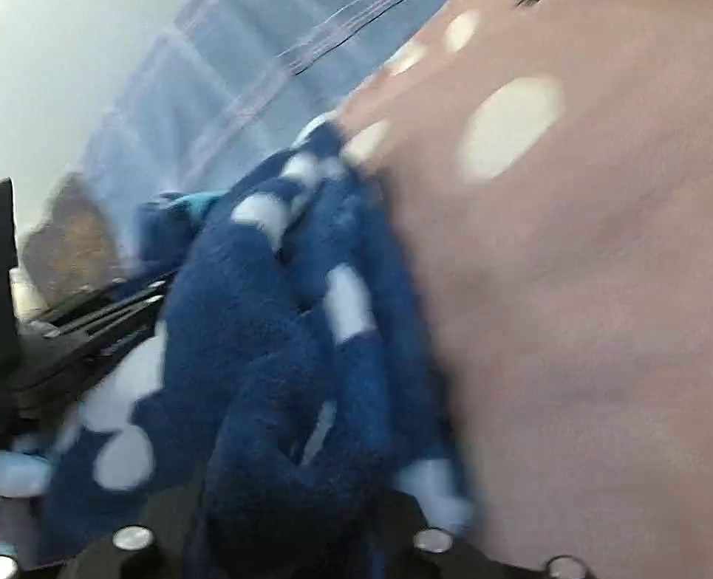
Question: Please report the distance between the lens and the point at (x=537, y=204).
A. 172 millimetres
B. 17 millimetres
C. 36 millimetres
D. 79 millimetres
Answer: A. 172 millimetres

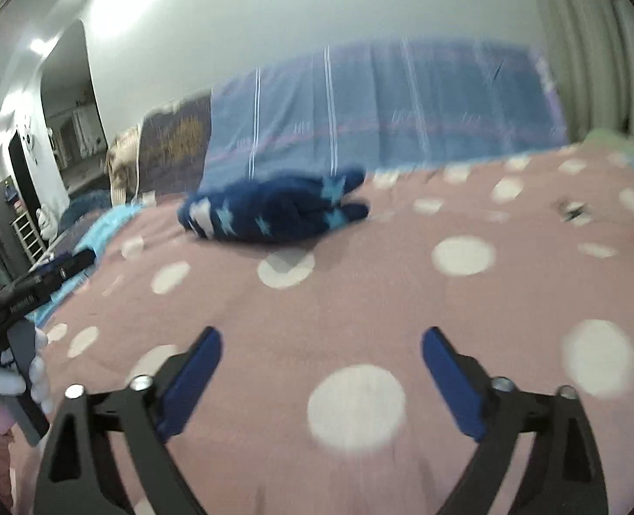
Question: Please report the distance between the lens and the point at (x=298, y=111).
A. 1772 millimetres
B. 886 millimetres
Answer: B. 886 millimetres

